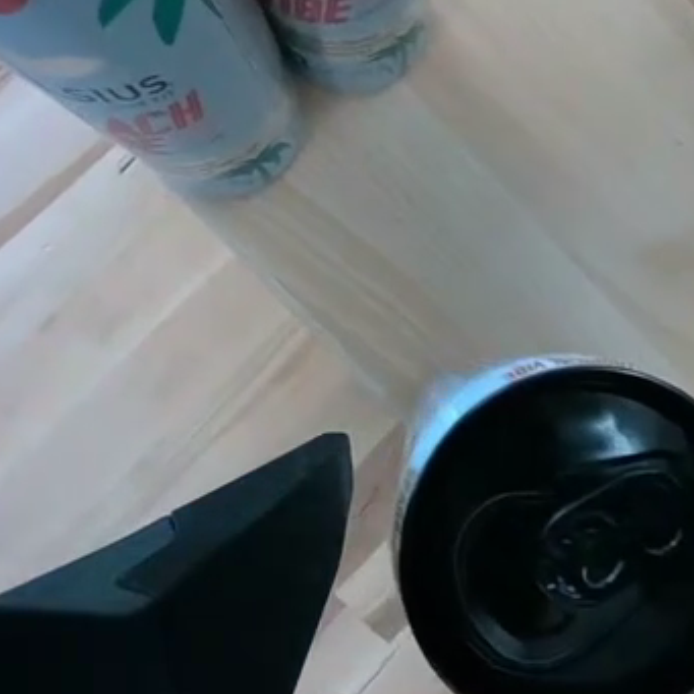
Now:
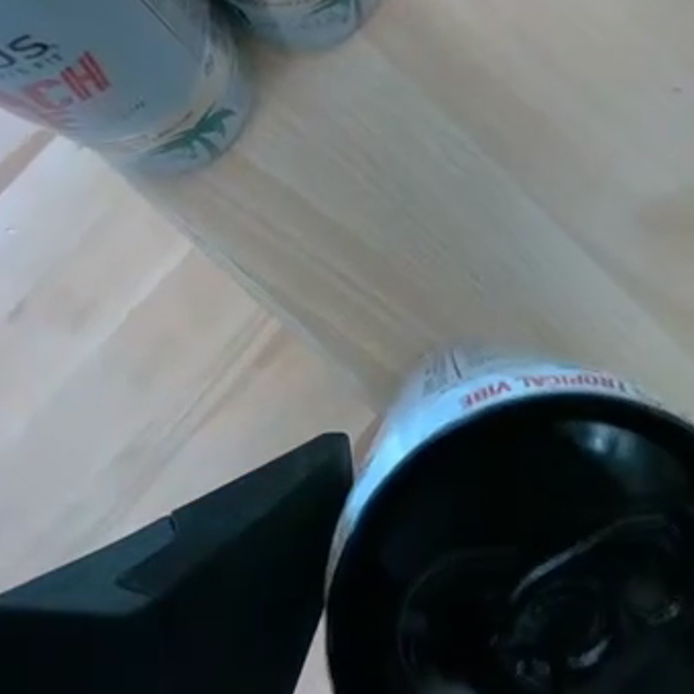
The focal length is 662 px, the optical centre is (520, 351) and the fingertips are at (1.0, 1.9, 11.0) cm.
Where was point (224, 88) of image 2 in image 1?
[285, 124]
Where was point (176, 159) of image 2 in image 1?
[235, 184]
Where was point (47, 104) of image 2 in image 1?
[148, 132]
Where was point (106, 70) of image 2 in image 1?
[203, 105]
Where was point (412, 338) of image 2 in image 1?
[432, 353]
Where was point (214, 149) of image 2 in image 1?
[268, 177]
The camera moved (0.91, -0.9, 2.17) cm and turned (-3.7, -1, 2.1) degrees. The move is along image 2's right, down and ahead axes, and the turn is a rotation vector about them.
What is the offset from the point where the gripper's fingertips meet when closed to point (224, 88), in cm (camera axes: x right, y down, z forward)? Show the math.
In image 1: (285, 124)
Lens distortion: small
Corrected for the turn = (285, 124) rotated by (3.7, 1, -2.1) degrees = (283, 85)
Shift in x = 283 - 224 = 59 px
Pixels from centre = 283 - 520 = -237 px
Depth = (focal length * move right - pixels from centre * move ahead) / shift = (662 * 0.91 - (-237) * 2.17) / 59 = (602.42 - (-514.29)) / 59 = 1116.71 / 59 = 18.9 cm
Right of the camera = (x - centre x) * depth / focal length = (224 - 520) * 18.9 / 662 = -8.5 cm
Down from the camera = (y - centre y) * depth / focal length = (88 - 351) * 18.9 / 662 = -7.5 cm
From the fingertips = (right, down, depth) - fingertips = (-8.5, -7.5, 18.9) - (1.0, 1.9, 11.0) = (-9.5, -9.4, 7.9) cm
Would the fingertips close on that exact spot? no
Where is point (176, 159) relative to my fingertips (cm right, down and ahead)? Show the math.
In image 1: (235, 184)
Lens distortion: small
Corrected for the turn = (235, 184) rotated by (3.7, 1, -2.1) degrees = (237, 150)
Shift in x = 237 - 176 = 61 px
Pixels from centre = 237 - 520 = -283 px
Depth = (focal length * move right - pixels from centre * move ahead) / shift = (662 * 0.91 - (-283) * 2.17) / 61 = (602.42 - (-614.11)) / 61 = 1216.53 / 61 = 19.9 cm
Right of the camera = (x - centre x) * depth / focal length = (176 - 520) * 19.9 / 662 = -10.3 cm
Down from the camera = (y - centre y) * depth / focal length = (159 - 351) * 19.9 / 662 = -5.8 cm
From the fingertips = (right, down, depth) - fingertips = (-10.3, -5.8, 19.9) - (1.0, 1.9, 11.0) = (-11.3, -7.7, 8.9) cm
Would the fingertips close on that exact spot? no
